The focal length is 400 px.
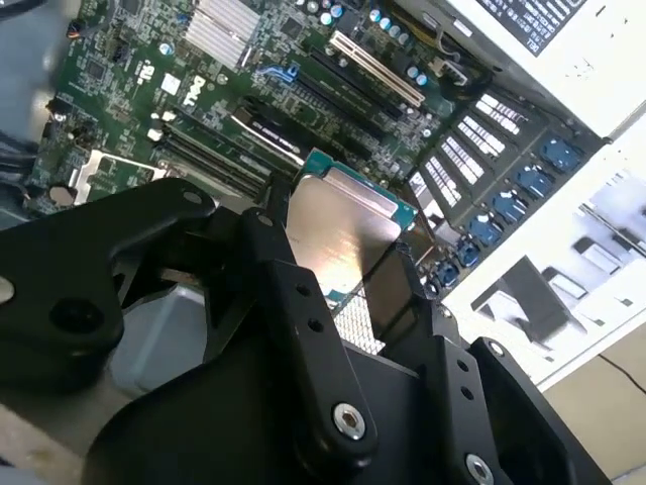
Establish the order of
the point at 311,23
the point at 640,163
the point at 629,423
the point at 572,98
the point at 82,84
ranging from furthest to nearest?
the point at 629,423
the point at 640,163
the point at 82,84
the point at 311,23
the point at 572,98

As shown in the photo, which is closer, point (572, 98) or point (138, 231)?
point (138, 231)

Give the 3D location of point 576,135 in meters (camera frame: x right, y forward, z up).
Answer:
(0.142, 0.220, 0.059)

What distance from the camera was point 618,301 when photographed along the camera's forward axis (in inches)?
19.10

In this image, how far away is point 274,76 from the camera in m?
0.318

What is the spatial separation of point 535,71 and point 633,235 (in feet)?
1.127

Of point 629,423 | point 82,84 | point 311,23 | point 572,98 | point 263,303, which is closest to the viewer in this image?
point 263,303

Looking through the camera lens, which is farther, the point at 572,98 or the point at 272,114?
the point at 272,114

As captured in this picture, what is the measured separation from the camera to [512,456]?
0.306ft

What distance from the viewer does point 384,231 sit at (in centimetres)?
14.5

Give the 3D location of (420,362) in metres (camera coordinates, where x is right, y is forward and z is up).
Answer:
(0.024, 0.099, -0.030)

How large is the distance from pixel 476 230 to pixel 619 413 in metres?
2.423

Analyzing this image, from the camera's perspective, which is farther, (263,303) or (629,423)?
(629,423)

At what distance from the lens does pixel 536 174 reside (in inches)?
9.29

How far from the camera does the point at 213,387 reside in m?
0.066

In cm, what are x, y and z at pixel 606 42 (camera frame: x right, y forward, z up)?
(12.6, 17.5, 8.8)

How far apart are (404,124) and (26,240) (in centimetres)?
31.3

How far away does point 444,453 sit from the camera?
6.9 cm

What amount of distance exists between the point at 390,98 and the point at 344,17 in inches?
2.79

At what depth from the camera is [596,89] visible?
0.186 metres

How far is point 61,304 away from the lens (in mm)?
62

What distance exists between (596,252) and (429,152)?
23.1 centimetres

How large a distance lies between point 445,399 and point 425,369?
0.015 metres
